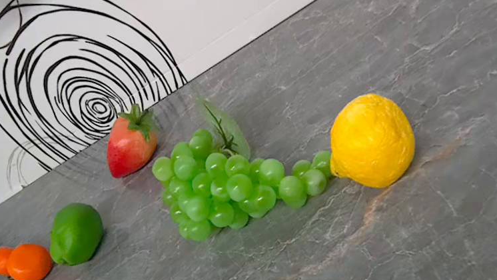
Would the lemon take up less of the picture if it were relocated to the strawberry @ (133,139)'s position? Yes
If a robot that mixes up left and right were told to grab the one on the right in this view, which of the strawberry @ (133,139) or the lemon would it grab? The strawberry
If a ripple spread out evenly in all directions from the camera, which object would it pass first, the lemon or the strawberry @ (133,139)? The lemon
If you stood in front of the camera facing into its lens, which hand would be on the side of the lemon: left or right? Left
